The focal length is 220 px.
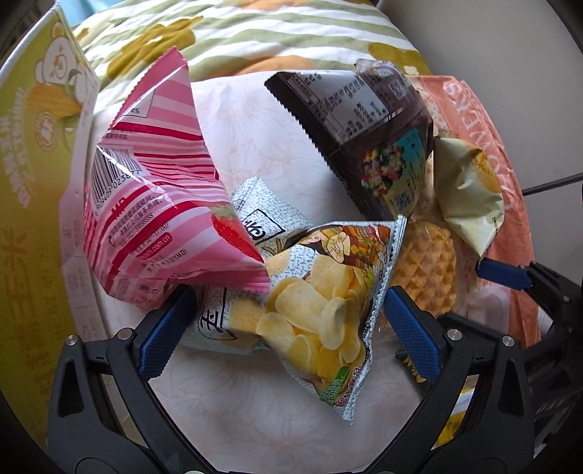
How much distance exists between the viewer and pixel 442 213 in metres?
0.175

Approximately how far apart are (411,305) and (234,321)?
0.079m

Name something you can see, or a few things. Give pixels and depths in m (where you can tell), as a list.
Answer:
- yellow-green box (33, 164)
- potato chip bag (321, 314): 0.086 m
- pink strawberry packet (157, 204): 0.068 m

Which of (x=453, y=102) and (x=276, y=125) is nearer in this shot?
(x=276, y=125)

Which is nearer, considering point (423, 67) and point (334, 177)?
point (334, 177)

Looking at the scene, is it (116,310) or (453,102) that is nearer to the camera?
(116,310)

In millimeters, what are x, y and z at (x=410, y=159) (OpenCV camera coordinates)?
(69, -38, 113)

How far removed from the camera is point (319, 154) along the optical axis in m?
0.175

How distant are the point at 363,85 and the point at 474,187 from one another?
0.414 feet

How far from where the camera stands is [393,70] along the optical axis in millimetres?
102

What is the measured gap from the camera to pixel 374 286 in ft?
0.341

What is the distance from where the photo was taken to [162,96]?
0.079 meters

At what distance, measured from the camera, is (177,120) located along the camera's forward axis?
92 mm

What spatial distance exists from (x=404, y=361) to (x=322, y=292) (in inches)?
5.87

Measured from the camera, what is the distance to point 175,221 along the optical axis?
0.225ft

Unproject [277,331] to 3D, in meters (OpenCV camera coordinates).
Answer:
(-0.006, 0.043, 0.083)

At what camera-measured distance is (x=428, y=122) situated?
0.376ft
